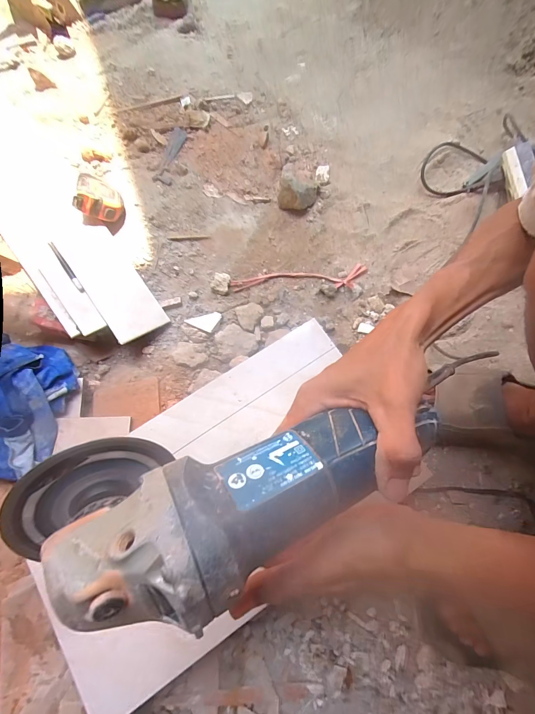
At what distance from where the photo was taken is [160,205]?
63.8 cm

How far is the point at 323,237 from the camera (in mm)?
622

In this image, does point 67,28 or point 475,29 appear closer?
point 475,29

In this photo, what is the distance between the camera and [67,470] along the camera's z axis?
17.8cm

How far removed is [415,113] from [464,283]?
612 mm

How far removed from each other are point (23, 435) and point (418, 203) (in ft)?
2.68

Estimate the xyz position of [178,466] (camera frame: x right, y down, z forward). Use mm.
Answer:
(-52, 63, 178)

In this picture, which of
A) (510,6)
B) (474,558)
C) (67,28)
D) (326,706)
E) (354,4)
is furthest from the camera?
(67,28)

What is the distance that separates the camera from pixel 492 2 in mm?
640

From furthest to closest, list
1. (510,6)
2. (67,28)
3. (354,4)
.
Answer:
1. (67,28)
2. (354,4)
3. (510,6)

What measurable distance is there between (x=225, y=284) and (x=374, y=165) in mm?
410

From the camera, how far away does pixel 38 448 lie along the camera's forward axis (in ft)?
1.57

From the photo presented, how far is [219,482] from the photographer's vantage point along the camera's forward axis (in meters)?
0.18

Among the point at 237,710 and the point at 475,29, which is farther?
the point at 475,29

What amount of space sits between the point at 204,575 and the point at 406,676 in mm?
496

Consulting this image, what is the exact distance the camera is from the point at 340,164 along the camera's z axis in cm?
66.2

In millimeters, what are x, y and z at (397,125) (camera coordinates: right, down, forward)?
(280, -499, 661)

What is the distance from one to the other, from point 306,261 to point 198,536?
1.802ft

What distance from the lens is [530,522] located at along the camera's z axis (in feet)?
1.53

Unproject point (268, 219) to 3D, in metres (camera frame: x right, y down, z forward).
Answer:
(0.003, -0.283, 0.634)

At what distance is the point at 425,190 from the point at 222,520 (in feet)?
2.35

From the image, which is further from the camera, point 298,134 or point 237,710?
point 298,134

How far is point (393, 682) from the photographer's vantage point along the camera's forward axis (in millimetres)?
421
